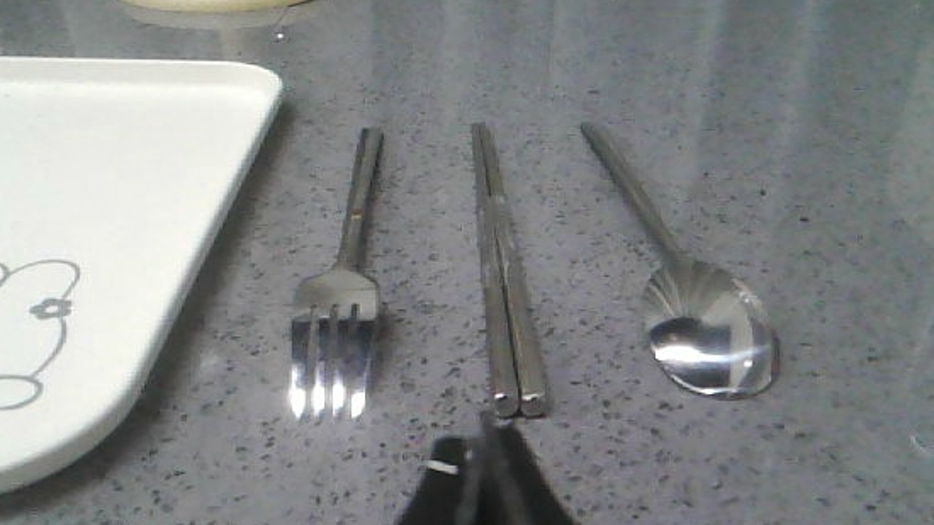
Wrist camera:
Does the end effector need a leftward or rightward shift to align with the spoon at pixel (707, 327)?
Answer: right
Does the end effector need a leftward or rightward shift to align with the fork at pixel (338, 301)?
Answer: left
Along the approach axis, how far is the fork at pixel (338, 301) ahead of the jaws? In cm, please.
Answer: about 11.7cm
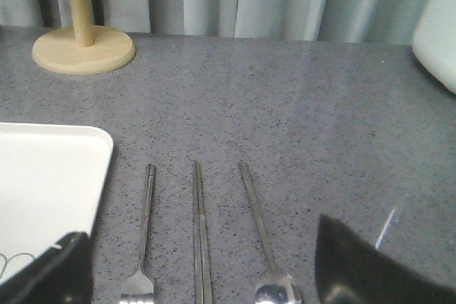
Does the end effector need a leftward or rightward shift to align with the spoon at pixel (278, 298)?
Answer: right
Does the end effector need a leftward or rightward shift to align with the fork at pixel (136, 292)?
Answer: left
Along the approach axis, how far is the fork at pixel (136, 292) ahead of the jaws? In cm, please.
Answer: about 14.2cm
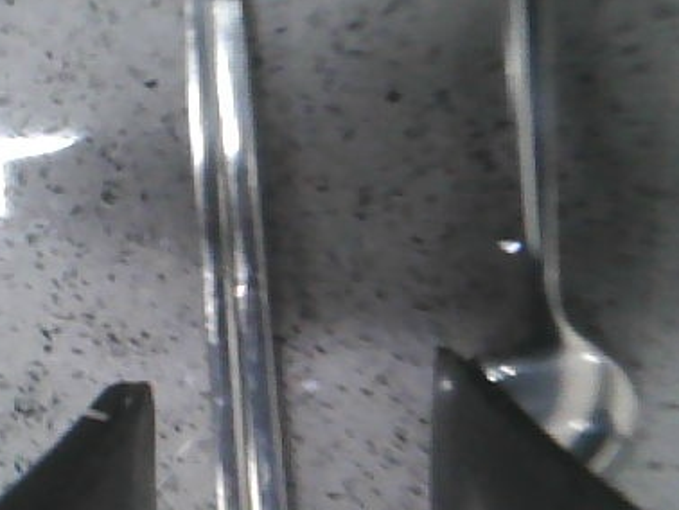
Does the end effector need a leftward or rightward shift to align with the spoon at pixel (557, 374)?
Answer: right
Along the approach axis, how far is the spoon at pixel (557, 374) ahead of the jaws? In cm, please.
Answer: about 5.4cm
